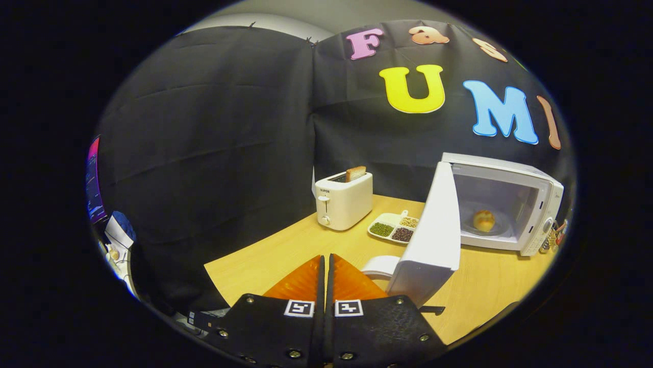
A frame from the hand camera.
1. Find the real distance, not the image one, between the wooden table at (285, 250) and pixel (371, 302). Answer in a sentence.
The real-world distance between the wooden table at (285, 250) and pixel (371, 302) is approximately 40.1 centimeters.
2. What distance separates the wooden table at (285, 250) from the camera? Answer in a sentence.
The range from the camera to the wooden table at (285, 250) is 42.0 centimeters.
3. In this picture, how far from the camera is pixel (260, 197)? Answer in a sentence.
The distance between the lens and pixel (260, 197) is 74.1 centimeters.
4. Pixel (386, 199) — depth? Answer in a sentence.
The camera is separated from pixel (386, 199) by 71.7 centimeters.
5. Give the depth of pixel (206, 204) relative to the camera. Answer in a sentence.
Seen from the camera, pixel (206, 204) lies at a depth of 54.4 centimeters.
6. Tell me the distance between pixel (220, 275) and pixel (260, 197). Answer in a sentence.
Taking depth into account, pixel (220, 275) and pixel (260, 197) are 48.9 centimeters apart.
